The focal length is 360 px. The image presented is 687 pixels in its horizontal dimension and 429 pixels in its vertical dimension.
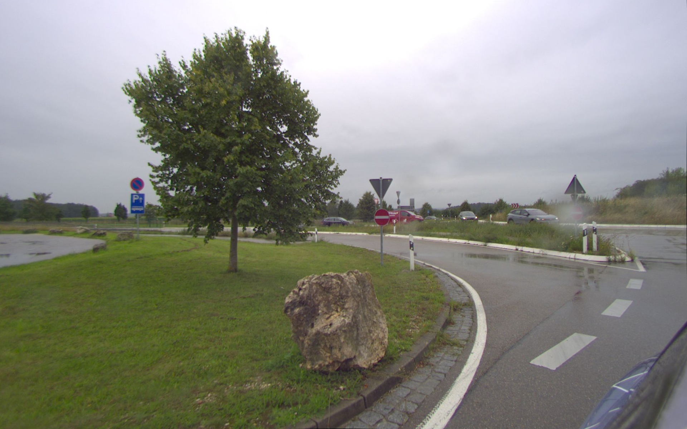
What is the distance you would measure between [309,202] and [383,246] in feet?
45.6

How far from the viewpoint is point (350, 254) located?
54.3 feet

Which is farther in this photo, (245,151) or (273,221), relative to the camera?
(245,151)

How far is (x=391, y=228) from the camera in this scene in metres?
33.8

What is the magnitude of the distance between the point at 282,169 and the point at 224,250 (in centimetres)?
774

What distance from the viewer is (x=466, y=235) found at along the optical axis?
865 inches

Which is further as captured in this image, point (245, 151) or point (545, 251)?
point (545, 251)

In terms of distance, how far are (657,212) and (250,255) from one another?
104 ft

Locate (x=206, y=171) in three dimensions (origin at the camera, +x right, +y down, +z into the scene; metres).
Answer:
(-2.57, -0.73, 6.91)

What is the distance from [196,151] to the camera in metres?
8.95

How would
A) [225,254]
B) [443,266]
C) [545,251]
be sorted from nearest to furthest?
1. [443,266]
2. [225,254]
3. [545,251]

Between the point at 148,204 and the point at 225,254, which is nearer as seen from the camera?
the point at 148,204

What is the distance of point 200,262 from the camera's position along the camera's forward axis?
10.5m

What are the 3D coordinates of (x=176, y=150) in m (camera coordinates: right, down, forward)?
(-3.39, -1.21, 7.41)

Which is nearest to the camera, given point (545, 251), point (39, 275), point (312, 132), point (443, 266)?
point (39, 275)

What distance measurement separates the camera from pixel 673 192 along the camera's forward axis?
3774 centimetres

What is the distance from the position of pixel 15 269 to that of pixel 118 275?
237 cm

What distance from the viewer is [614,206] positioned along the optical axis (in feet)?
107

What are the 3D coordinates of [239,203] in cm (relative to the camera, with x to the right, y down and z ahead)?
(-190, -13, 680)

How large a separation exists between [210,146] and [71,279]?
12.4ft

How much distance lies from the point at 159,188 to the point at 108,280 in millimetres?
2123

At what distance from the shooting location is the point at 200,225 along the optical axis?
7839 millimetres

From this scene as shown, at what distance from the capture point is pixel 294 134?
31.5 feet
